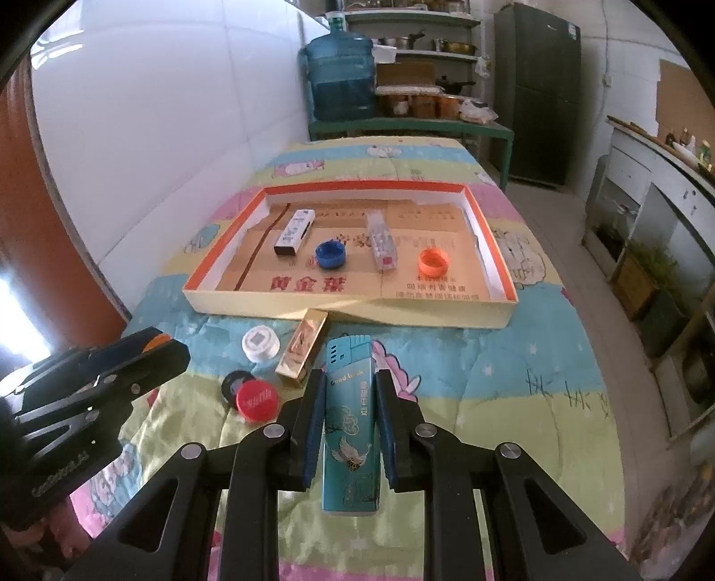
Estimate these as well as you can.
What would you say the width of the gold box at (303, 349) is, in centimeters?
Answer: 2.1 cm
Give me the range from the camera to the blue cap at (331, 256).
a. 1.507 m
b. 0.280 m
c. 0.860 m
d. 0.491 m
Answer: b. 0.280 m
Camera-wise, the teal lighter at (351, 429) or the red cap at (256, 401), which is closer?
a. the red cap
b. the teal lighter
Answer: b. the teal lighter
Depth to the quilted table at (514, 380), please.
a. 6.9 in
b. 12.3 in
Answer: a. 6.9 in
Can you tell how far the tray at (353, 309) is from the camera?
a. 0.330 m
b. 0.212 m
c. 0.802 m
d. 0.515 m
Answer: b. 0.212 m
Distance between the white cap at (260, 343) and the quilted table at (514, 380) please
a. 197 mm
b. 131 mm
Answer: a. 197 mm
